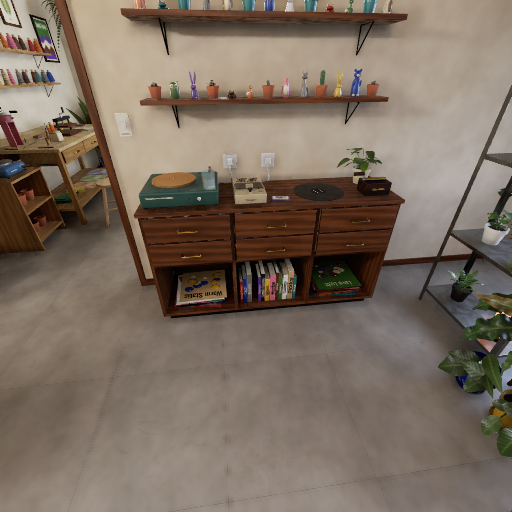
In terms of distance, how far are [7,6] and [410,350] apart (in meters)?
4.927

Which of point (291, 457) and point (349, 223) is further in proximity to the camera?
point (349, 223)

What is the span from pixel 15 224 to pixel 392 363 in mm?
3156

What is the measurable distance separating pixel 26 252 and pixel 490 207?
4.044 m

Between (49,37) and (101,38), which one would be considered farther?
(49,37)

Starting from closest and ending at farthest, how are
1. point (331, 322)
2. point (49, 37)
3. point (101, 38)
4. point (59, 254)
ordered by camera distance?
point (101, 38), point (331, 322), point (59, 254), point (49, 37)

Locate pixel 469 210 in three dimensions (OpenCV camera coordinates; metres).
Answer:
(1.683, -0.359, 2.157)

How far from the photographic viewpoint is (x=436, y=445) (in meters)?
1.225

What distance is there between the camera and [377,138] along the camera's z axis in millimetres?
1758

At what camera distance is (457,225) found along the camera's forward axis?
2.224 meters

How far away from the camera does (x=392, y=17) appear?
50.65 inches

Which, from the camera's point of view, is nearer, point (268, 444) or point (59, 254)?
point (268, 444)

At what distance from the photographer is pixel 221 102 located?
54.77 inches

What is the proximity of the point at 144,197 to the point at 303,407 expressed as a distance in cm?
132.2

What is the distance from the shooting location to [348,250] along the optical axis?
65.38 inches

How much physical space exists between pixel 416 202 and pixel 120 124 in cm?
206.0

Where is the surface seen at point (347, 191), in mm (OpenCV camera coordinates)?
(547, -385, 1635)

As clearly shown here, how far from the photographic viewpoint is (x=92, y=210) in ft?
10.994

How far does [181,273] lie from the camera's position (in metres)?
2.123

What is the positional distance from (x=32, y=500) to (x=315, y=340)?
1.465 m

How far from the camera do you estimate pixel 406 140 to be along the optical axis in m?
1.788

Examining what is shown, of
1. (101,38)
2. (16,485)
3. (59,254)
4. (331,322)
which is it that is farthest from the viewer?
(59,254)

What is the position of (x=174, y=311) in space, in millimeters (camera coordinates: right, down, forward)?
(-539, 367, 1811)
